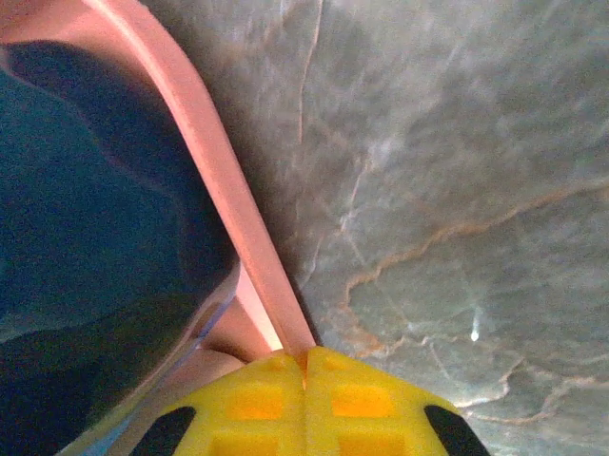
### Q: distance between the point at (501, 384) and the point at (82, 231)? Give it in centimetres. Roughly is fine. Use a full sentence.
The 3D distance between the point at (501, 384) and the point at (82, 231) comes to 9 cm.

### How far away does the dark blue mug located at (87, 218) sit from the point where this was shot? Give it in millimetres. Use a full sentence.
The depth of the dark blue mug located at (87, 218) is 63 mm.

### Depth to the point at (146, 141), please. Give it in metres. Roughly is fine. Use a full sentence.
The depth of the point at (146, 141) is 0.07 m.

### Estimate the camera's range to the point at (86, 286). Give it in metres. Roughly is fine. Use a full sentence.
Looking through the camera, the point at (86, 286) is about 0.06 m away.

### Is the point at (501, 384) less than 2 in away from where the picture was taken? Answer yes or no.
no

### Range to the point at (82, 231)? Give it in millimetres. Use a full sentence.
The camera is separated from the point at (82, 231) by 62 mm.

